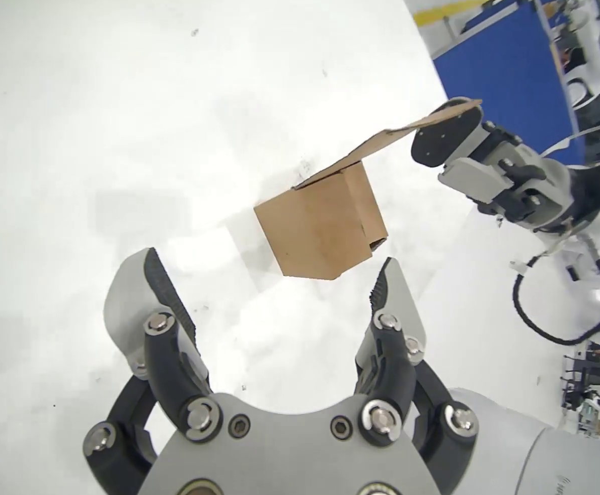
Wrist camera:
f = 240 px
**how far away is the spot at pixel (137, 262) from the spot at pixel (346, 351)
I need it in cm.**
About 28.7 cm

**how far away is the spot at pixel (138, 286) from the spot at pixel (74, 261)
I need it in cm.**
About 14.3 cm

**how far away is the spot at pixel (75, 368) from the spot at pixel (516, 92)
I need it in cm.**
About 125.5 cm

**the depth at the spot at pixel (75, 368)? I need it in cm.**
About 15.9 cm

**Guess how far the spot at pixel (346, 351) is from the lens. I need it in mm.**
About 310 mm

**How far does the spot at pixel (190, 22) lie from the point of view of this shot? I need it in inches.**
About 8.6 in

